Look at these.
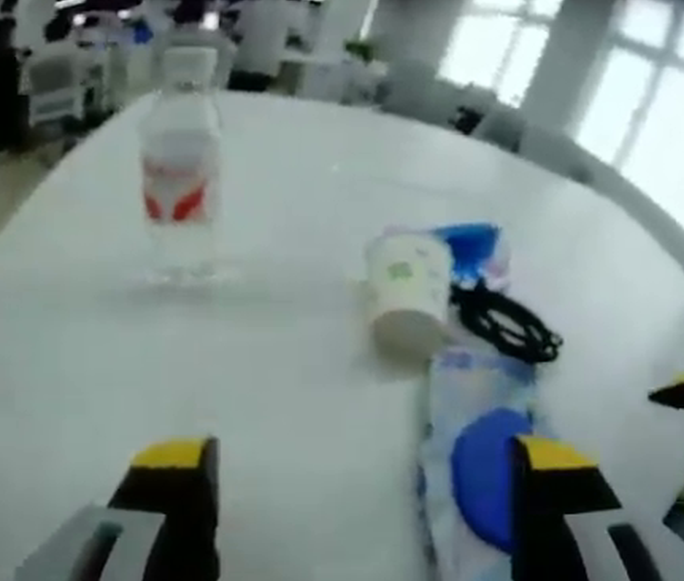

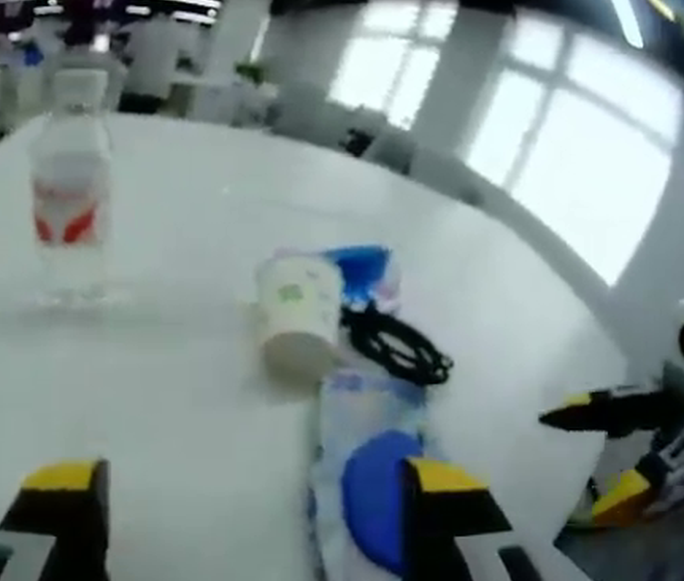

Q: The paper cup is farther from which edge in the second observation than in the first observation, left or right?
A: Right.
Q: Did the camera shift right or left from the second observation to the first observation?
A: Left.
